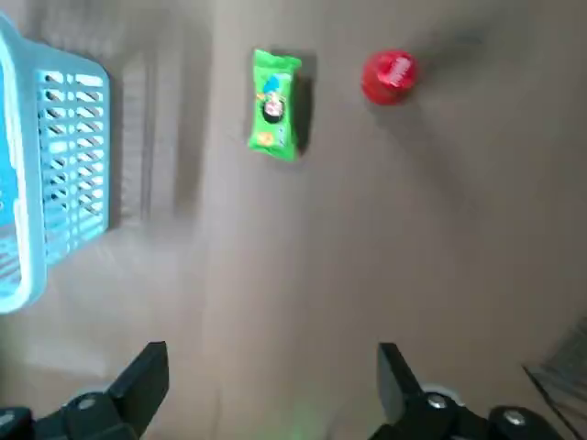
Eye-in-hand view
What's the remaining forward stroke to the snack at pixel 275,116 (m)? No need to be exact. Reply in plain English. Only counting the approach direction, the snack at pixel 275,116 is forward of the fingertip plane by 0.30 m.
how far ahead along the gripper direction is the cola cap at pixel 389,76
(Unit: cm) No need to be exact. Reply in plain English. The along-axis distance from the fingertips to the cola cap at pixel 389,76 works out to 13 cm.
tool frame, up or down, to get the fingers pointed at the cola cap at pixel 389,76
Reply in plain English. For pointing at the cola cap at pixel 389,76, the required vertical shift in the gripper frame is up.
